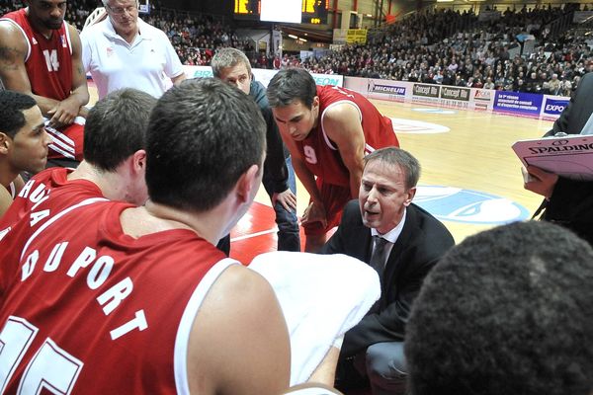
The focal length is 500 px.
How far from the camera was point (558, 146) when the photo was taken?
1537 mm

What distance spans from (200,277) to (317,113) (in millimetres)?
2055

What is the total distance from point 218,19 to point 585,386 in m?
31.4

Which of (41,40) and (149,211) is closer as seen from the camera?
(149,211)

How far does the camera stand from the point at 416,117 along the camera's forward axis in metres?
12.9

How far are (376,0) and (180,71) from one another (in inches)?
1374

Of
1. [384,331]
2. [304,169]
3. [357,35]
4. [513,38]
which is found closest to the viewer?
[384,331]

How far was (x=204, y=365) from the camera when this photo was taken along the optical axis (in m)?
0.84

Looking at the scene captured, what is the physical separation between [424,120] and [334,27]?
24443 millimetres

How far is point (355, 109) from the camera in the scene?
272cm

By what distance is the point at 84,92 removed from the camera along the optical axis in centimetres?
280

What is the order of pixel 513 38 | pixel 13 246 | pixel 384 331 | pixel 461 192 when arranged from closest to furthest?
pixel 13 246, pixel 384 331, pixel 461 192, pixel 513 38

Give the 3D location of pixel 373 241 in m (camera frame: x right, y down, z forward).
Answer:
(0.34, 0.20, 2.25)

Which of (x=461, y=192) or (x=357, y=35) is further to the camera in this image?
(x=357, y=35)

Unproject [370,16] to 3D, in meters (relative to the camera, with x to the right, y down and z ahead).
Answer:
(5.21, -12.84, 35.41)

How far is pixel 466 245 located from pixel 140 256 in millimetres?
614

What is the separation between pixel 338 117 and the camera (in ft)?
8.78

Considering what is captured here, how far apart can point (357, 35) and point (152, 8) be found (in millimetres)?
12537

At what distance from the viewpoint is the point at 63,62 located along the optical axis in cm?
270

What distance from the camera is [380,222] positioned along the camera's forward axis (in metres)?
2.17

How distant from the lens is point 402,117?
12.7 meters

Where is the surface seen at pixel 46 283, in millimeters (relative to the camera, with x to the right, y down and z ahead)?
(-514, 178, 1029)

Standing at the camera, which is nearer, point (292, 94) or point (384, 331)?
point (384, 331)
